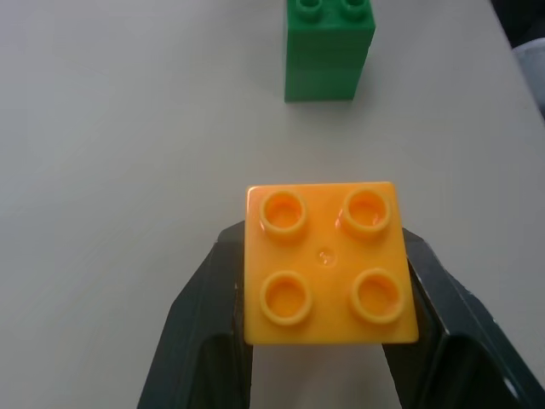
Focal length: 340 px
- The point at column 339, row 116 vs the point at column 364, row 197, which is nearer the lens?
- That's the point at column 364, row 197.
- The point at column 333, row 288 — depth in centimetres?
- It's roughly 6.8 centimetres from the lens.
- Does the point at column 185, row 300 lie beyond 10 centimetres of the camera? Answer yes or no.
- no
- Which is the more faraway one, the point at column 328, row 58 or the point at column 411, row 336?
- I'd go with the point at column 328, row 58.
- What's the depth to the point at column 367, row 224 in centimetres?
- Approximately 7.3 centimetres.
